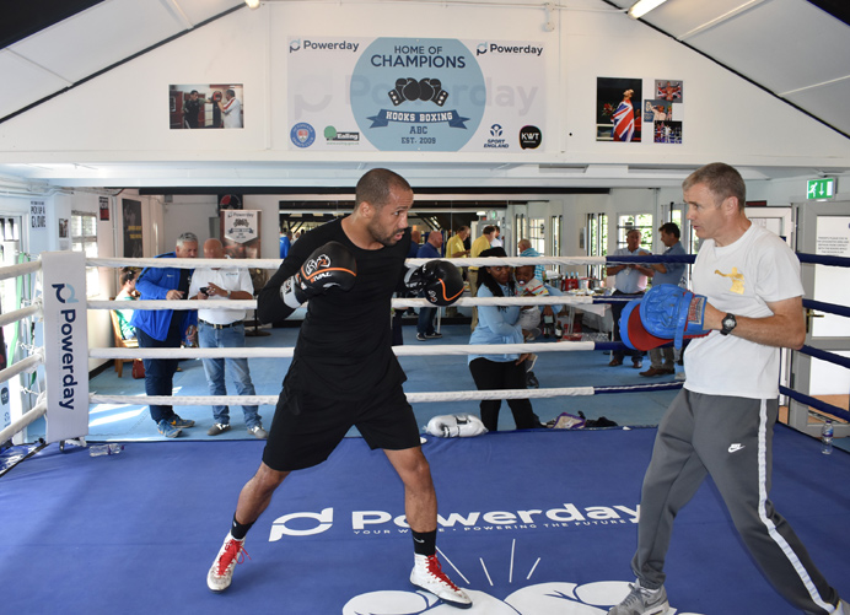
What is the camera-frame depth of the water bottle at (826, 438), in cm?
301.2
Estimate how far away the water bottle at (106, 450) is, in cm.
301.2
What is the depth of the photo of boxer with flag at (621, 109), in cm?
400.8
